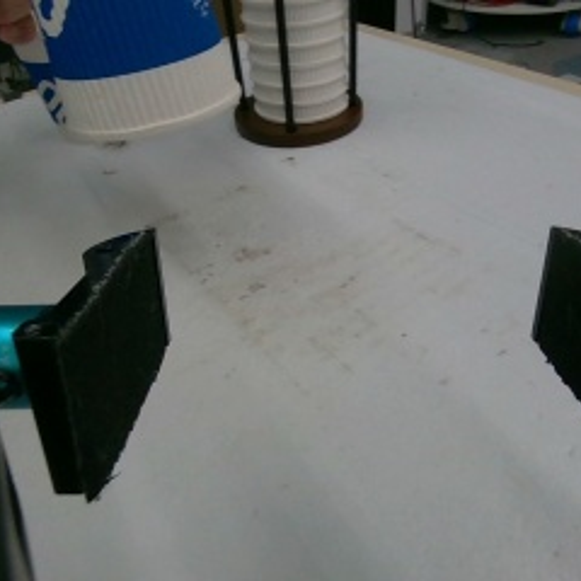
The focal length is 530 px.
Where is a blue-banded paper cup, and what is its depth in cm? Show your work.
Location: (141, 56)
Edges: (53, 76), (218, 34)
Apparent size = sqrt((218 - 53)^2 + (76 - 34)^2) = 170 px
True size: about 6.7 cm
Distance = focal length * true size / apparent size = 530 * 6.7 / 170 = 20.9 cm
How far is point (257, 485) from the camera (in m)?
0.20
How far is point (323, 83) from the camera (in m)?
0.40
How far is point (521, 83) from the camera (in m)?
0.47
